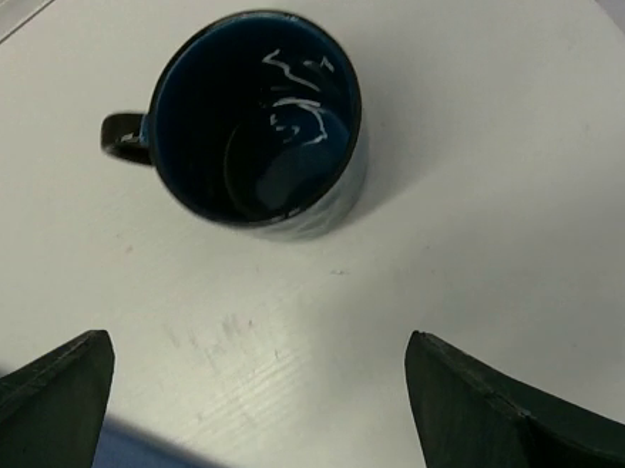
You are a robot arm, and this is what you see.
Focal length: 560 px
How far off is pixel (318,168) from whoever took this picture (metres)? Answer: The depth is 0.303 metres.
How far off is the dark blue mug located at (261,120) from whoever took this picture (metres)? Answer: The depth is 0.305 metres.
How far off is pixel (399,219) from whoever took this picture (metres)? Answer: The depth is 0.295 metres.
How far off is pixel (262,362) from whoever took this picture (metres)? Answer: The depth is 0.294 metres.
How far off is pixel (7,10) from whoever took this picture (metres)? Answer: The depth is 0.359 metres.
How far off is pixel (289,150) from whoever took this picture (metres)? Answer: The depth is 0.307 metres.
